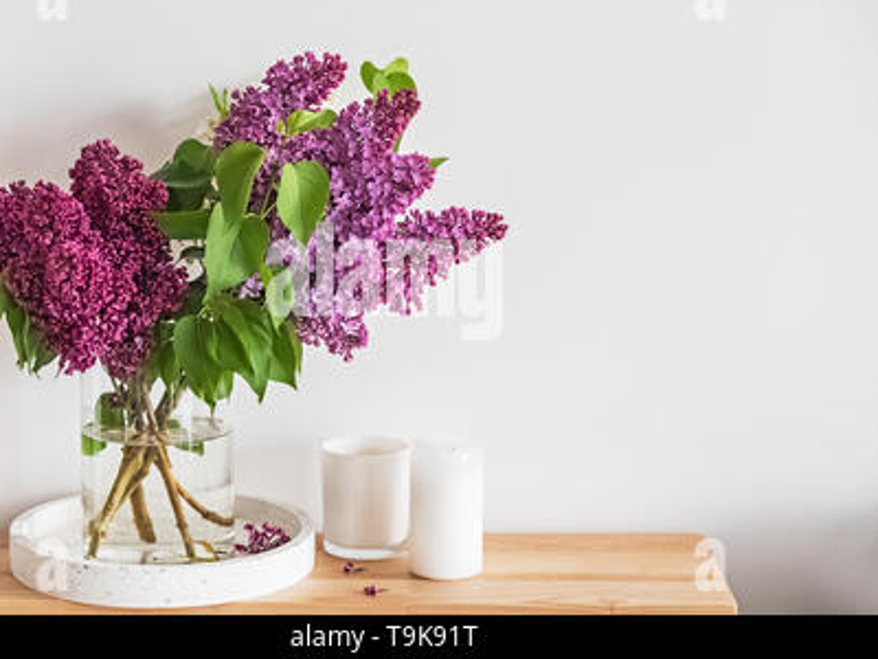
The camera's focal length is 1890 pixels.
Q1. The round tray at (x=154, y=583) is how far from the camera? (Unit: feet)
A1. 4.4 feet

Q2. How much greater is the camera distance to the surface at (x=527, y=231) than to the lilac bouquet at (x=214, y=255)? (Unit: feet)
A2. 0.8 feet

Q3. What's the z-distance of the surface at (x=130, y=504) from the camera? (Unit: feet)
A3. 4.6 feet

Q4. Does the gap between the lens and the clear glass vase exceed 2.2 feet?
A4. yes

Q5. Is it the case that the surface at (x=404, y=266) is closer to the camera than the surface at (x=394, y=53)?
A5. yes

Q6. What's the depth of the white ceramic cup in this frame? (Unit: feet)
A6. 4.8 feet

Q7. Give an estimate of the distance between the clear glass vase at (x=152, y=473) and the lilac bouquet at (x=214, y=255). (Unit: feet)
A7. 0.7 feet

